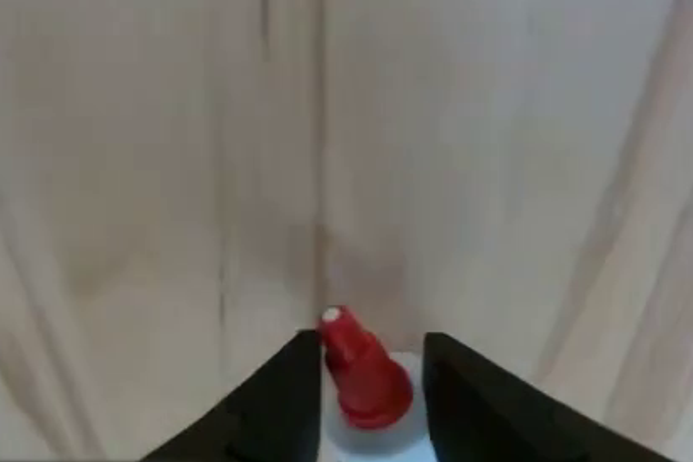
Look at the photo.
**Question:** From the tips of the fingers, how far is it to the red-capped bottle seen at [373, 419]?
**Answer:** 12 millimeters.

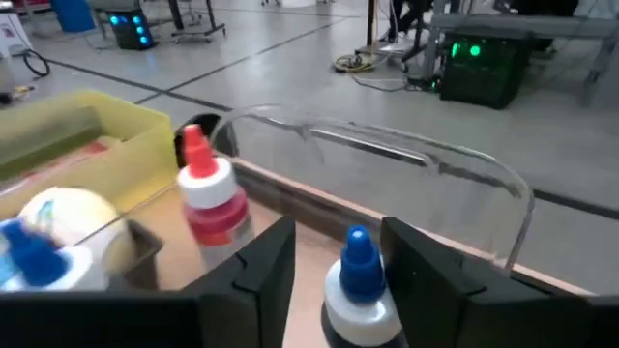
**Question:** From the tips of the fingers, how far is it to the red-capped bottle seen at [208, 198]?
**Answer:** 81 millimeters.

